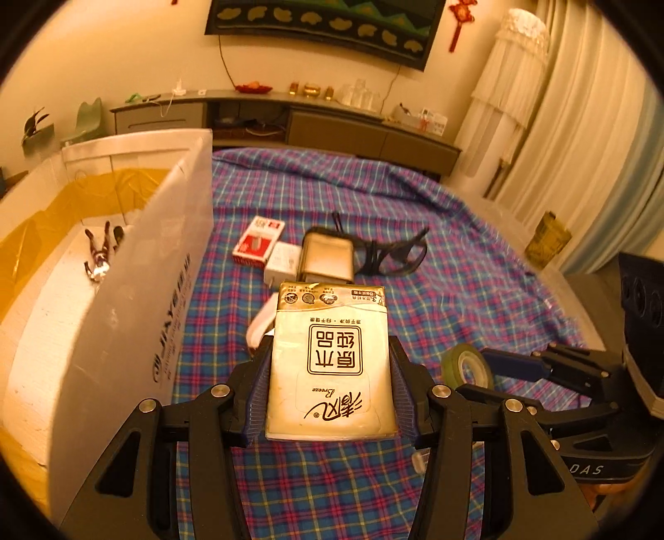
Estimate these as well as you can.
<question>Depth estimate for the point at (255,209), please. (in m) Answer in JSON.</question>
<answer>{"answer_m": 0.31}</answer>
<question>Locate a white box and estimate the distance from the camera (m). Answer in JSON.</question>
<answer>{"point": [137, 299], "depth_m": 0.10}</answer>
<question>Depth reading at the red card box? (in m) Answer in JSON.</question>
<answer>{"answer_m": 0.26}</answer>
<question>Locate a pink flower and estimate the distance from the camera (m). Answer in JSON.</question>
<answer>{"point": null, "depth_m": null}</answer>
